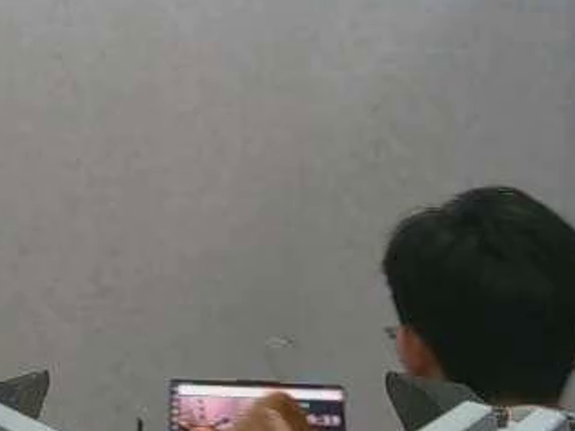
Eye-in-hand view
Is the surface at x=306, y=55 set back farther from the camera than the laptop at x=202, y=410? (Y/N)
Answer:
Y.
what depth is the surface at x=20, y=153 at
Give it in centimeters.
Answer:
149.1 cm.
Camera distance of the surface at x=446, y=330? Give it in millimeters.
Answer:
698 mm.
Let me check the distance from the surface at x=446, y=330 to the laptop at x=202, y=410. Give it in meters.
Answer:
0.776 m.
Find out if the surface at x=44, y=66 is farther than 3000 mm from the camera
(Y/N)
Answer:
N.
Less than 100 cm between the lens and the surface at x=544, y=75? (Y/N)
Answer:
N.
